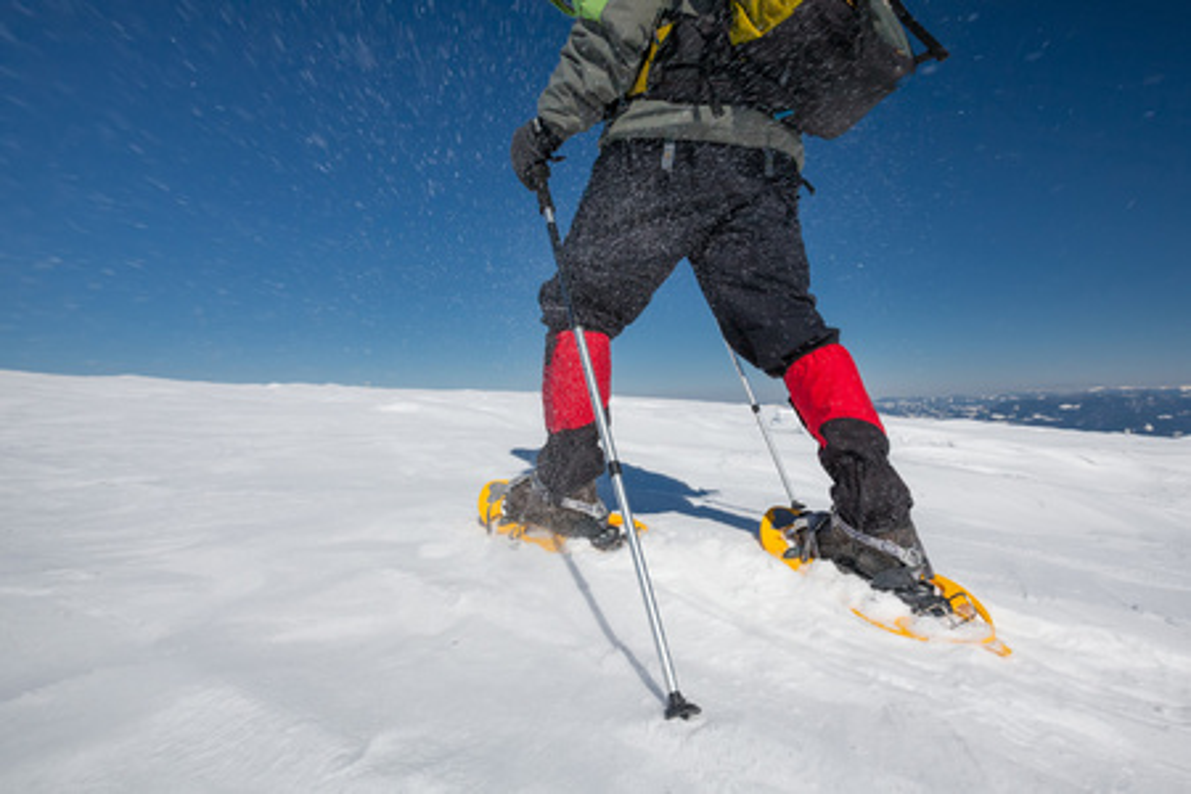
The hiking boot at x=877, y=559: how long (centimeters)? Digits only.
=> 26.8
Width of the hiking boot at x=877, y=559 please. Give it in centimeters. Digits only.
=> 11.4
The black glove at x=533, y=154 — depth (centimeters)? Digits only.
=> 109.3
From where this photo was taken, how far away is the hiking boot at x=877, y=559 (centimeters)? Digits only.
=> 98.2
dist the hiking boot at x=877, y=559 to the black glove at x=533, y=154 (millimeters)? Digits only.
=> 916
